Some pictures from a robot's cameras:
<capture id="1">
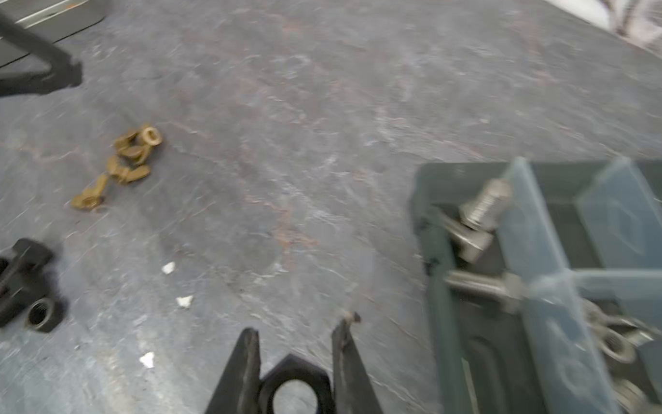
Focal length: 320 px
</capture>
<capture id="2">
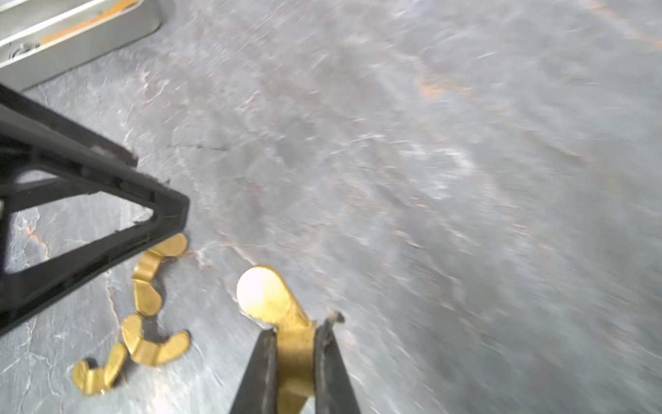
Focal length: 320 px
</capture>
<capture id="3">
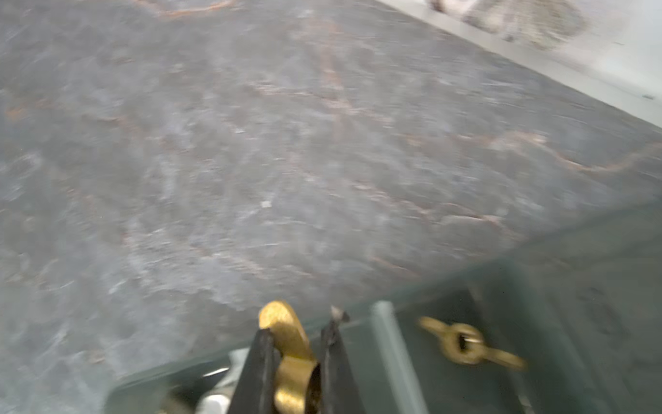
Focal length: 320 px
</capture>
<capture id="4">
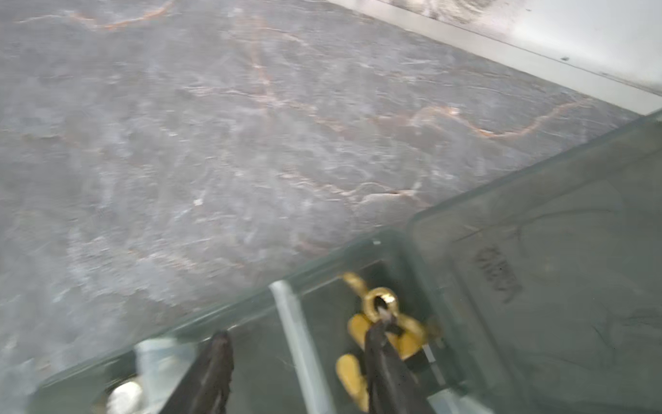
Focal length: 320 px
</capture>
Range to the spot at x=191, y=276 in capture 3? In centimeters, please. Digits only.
20.9

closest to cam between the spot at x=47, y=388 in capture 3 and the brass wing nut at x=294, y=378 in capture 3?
brass wing nut at x=294, y=378 in capture 3

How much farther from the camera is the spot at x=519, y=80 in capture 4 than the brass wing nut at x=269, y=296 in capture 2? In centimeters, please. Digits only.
14.1

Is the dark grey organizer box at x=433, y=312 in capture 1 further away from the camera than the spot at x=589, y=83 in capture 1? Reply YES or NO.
NO.

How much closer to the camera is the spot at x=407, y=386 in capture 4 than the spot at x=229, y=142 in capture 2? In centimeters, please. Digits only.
16.4

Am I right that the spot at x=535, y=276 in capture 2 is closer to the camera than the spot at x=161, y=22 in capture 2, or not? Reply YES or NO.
YES.

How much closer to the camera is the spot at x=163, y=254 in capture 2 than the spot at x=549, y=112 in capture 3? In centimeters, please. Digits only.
4.5

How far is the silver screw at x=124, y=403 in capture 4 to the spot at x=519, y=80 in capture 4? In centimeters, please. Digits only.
30.4

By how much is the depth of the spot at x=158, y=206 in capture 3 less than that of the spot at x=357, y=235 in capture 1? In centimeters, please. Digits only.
4.9

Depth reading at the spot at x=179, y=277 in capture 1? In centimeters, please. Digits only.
25.1

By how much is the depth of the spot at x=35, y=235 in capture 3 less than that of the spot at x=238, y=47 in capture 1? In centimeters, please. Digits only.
15.7

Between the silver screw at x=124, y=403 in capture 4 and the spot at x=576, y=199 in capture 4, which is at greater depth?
spot at x=576, y=199 in capture 4

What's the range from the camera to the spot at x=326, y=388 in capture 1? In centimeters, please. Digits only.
8.1

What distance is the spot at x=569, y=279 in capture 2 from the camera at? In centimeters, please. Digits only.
20.5

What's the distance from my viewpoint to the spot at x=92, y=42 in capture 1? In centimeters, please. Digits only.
37.4

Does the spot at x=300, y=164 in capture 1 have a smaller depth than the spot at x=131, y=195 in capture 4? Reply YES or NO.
NO.

